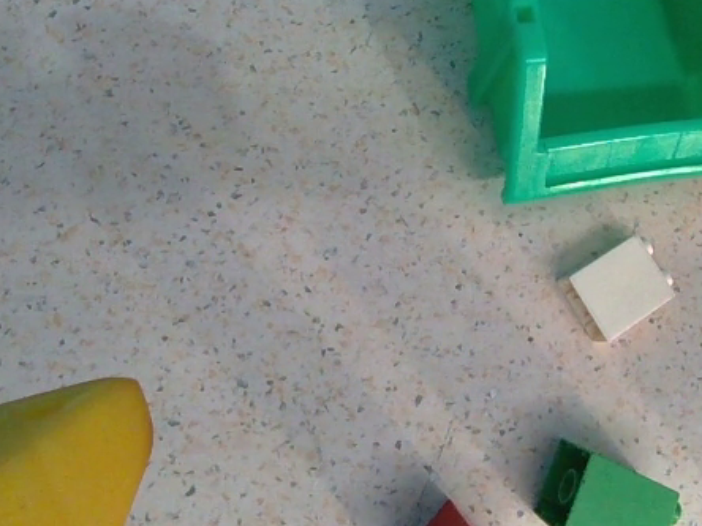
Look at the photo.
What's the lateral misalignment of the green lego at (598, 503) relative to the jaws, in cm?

5.4 right

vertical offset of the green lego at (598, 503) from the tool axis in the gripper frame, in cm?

13.1 down

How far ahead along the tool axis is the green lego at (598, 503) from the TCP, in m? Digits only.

0.081

